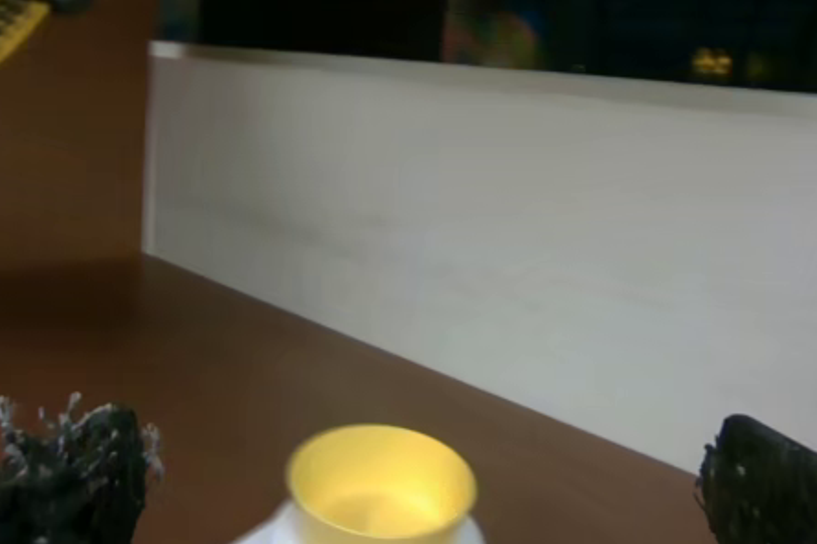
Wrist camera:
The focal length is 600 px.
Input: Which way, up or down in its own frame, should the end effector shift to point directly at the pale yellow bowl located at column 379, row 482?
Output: It's down.
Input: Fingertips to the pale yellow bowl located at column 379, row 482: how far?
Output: 375 mm from the fingertips.
